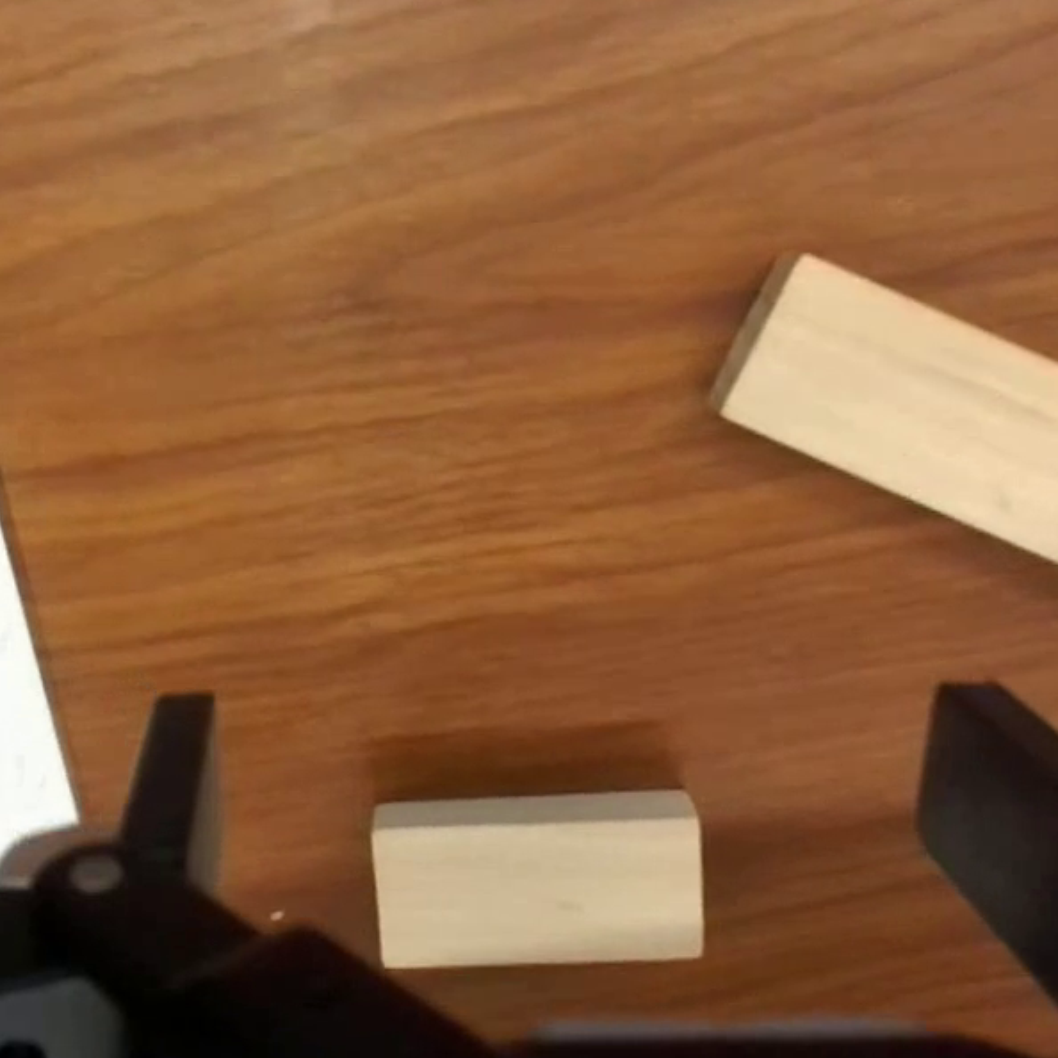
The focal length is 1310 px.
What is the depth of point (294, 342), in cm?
24.4
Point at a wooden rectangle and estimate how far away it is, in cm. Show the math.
Pixel: (882, 387)
Endpoints: (964, 521), (1036, 355)
Apparent size = sqrt((1036 - 964)**2 + (521 - 355)**2) = 181 px
Physical size ~ 2.9 cm
Distance from the camera = focal length * physical size / apparent size = 1310 * 2.9 / 181 = 21.0 cm
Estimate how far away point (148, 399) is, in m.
0.248
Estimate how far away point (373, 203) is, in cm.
23.7
